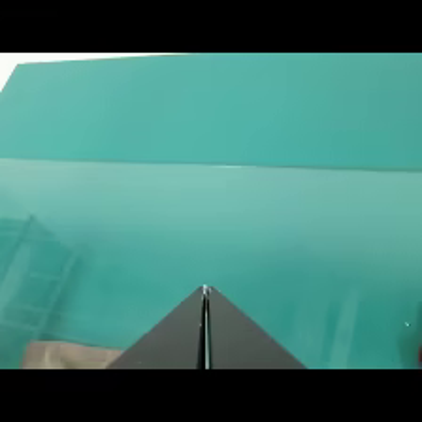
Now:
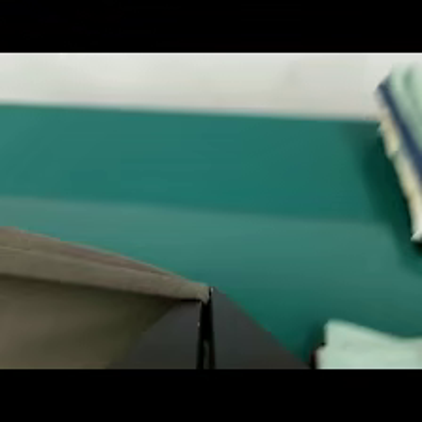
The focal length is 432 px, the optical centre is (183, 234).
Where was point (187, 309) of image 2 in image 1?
on the gripper
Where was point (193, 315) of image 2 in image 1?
on the gripper
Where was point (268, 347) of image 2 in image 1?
on the gripper
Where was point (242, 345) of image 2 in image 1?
on the gripper
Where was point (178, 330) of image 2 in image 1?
on the gripper
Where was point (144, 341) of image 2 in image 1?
on the gripper
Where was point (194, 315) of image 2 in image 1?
on the gripper
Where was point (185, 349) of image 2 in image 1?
on the gripper
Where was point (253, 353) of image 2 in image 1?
on the gripper
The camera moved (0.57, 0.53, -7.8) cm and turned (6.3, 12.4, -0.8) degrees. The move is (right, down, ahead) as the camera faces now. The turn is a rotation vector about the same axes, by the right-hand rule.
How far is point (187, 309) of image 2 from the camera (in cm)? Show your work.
Match in image 1: it moves with the camera, so can't triangulate
Depth ≈ 14.2 cm
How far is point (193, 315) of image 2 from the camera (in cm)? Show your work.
Match in image 1: it moves with the camera, so can't triangulate
Depth ≈ 13.8 cm
